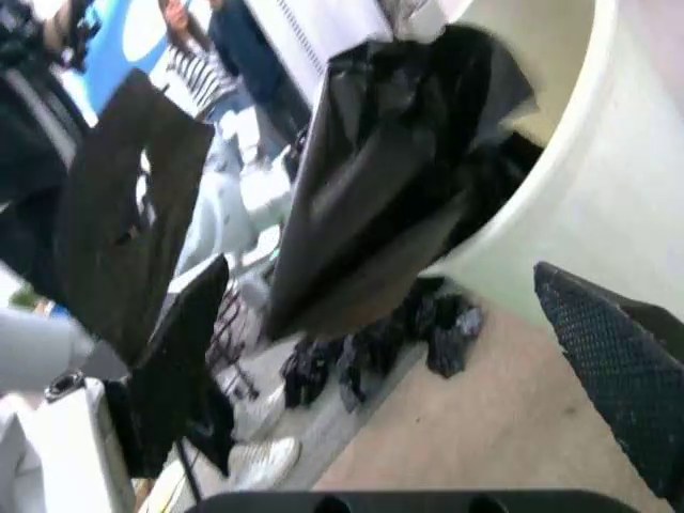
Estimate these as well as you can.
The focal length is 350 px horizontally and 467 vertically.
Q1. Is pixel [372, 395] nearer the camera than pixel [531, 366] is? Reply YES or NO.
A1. NO

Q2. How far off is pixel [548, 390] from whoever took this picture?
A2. 25.1 inches

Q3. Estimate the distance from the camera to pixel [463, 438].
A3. 27.1 inches

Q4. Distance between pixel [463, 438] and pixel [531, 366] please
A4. 6.9 inches

